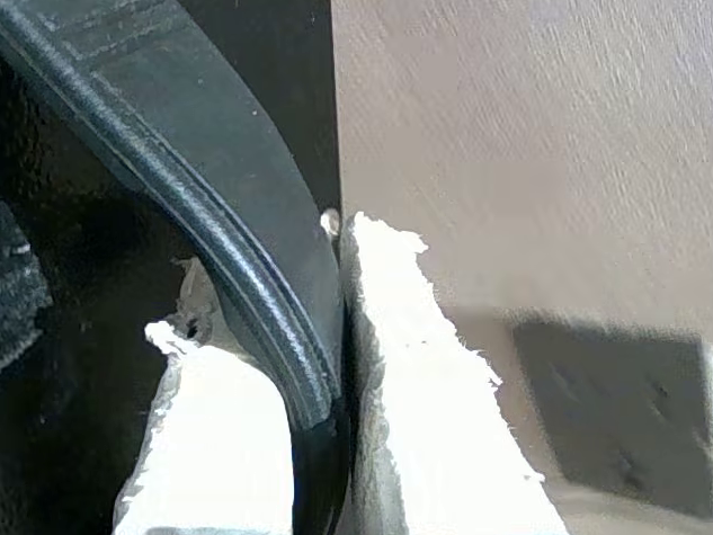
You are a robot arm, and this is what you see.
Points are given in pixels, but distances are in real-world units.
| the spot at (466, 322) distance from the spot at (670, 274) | 10.8 centimetres. |
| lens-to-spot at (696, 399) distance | 40.9 centimetres. |
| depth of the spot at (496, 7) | 27.2 centimetres. |
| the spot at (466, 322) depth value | 41.6 centimetres. |
